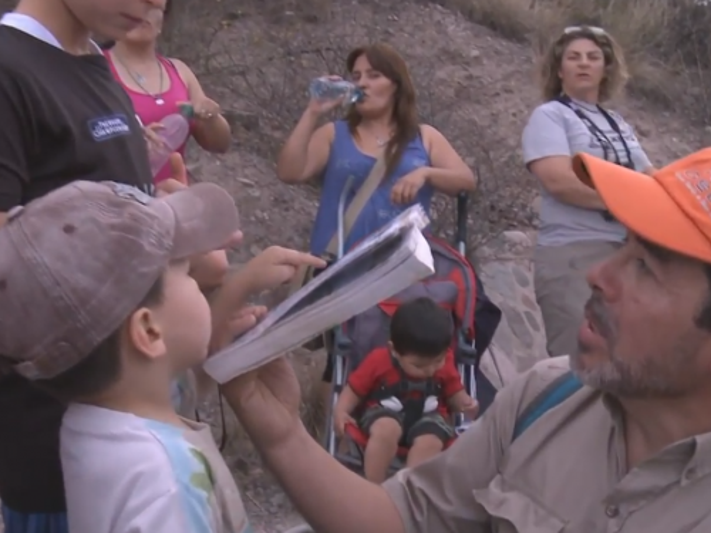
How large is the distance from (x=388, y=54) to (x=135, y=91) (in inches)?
61.2

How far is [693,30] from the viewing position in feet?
39.8

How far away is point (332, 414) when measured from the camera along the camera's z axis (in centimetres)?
392

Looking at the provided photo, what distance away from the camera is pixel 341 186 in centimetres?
446

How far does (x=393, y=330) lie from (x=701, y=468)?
211 cm

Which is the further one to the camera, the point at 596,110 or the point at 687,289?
the point at 596,110

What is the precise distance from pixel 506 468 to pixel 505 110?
771 cm

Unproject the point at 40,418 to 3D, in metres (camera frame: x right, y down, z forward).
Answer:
(-0.61, 0.29, 1.84)

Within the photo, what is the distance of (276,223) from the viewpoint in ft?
21.4

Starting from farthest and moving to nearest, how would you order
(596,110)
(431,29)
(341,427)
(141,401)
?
(431,29), (596,110), (341,427), (141,401)

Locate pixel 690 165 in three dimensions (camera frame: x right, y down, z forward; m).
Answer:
(0.59, -0.18, 1.75)

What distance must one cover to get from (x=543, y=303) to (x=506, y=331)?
1.76 m

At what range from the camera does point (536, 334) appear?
20.3 ft

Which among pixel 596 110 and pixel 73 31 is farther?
pixel 596 110

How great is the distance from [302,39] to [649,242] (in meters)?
6.78

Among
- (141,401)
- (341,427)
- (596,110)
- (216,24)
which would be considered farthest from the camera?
(216,24)

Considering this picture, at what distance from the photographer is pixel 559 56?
476cm

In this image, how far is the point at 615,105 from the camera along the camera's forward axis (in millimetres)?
10109

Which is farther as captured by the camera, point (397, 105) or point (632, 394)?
point (397, 105)

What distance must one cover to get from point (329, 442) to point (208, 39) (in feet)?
14.2

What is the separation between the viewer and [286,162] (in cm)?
451

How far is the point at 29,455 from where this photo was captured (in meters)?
1.87

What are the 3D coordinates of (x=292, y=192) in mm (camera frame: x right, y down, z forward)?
(-450, -525, 6884)
